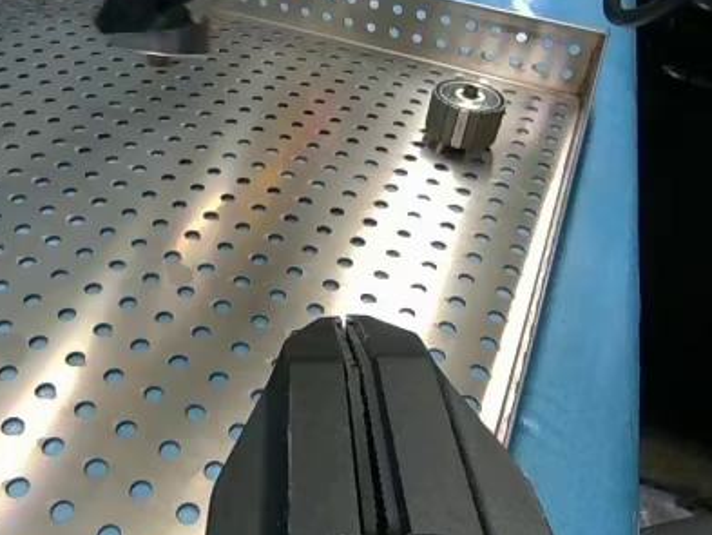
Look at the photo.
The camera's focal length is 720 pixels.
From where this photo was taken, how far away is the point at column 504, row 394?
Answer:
Roughly 21.9 cm
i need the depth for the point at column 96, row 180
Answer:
Roughly 27.1 cm
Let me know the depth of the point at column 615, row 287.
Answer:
Roughly 26.9 cm
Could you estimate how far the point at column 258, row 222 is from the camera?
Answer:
Roughly 26.6 cm
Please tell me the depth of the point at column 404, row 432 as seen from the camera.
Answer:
Roughly 7.4 cm
